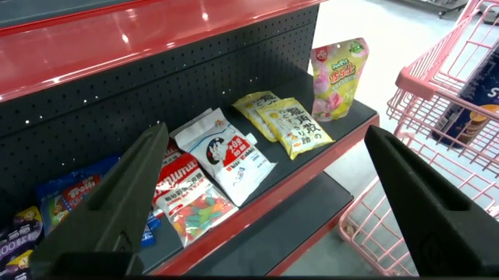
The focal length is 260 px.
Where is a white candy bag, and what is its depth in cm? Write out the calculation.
Pixel: (231, 159)
Opposite edges: (194, 123), (257, 186)
Span in pixels = sqrt((257 - 194)**2 + (186 - 123)**2) = 89 px
True span ~ 20.9 cm
Distance = focal length * true span / span in pixels = 260 * 20.9 / 89 = 61.1 cm
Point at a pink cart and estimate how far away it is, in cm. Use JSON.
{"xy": [429, 92], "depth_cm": 47.2}
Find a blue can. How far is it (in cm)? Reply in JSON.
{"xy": [479, 92], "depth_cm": 44.9}
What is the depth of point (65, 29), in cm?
17.2
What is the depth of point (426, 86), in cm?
47.1
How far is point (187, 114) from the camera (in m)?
0.670
